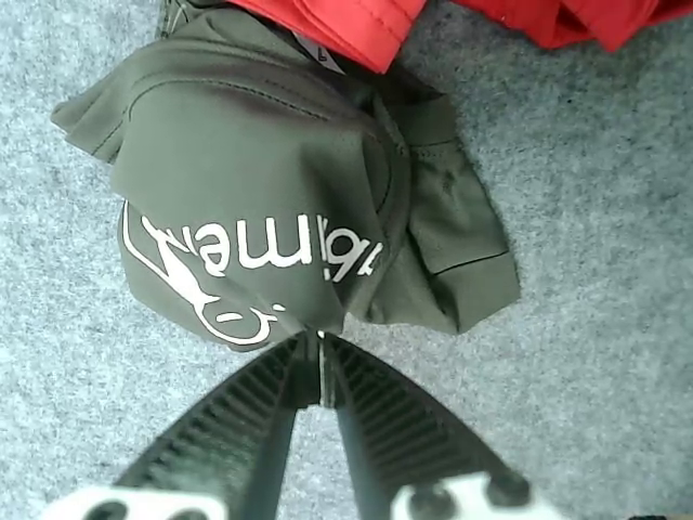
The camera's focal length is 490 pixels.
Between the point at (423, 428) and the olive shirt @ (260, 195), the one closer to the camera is the point at (423, 428).
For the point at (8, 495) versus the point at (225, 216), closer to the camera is the point at (225, 216).
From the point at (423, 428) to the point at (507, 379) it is 15 cm.
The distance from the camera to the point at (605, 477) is 23 cm.
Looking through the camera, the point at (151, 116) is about 15 cm away.
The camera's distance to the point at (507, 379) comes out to 23 cm.
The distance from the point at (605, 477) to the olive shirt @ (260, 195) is 22 cm.
